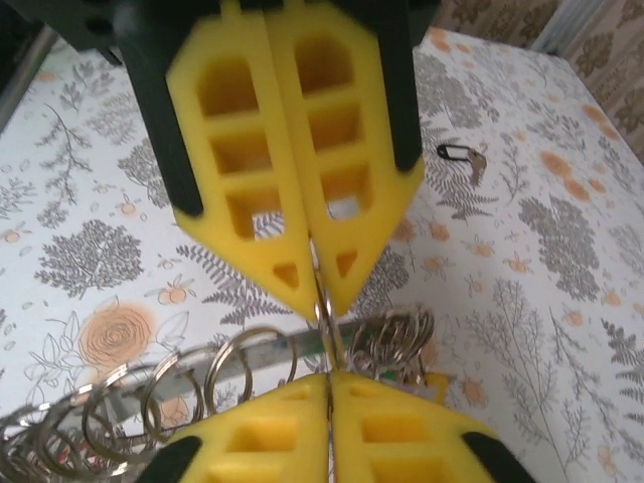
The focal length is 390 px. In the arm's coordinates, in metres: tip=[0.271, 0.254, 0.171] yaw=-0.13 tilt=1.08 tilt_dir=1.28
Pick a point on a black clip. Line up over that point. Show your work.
Black clip: pixel (441, 150)
Going straight down, the gripper lands at: (250, 464)
Gap right in the image ≈ 0.178 m
Gap up in the image ≈ 0.299 m
Image right, in the arm's axes = (cos(yaw), sin(yaw)) = (cos(-0.13), sin(-0.13)) = (0.992, -0.130)
Image up, in the arm's axes = (-sin(yaw), cos(yaw)) = (0.130, 0.992)
Move = gap right * image right + gap up * image up = 0.178 * (0.992, -0.130) + 0.299 * (0.130, 0.992) = (0.215, 0.273) m
New position = tip + move = (0.271, 0.254) + (0.215, 0.273) = (0.486, 0.527) m
Length of the move = sqrt(0.215^2 + 0.273^2) = 0.347 m
Lined up before moving (within 0.02 m)? 0.347 >= 0.02, so no
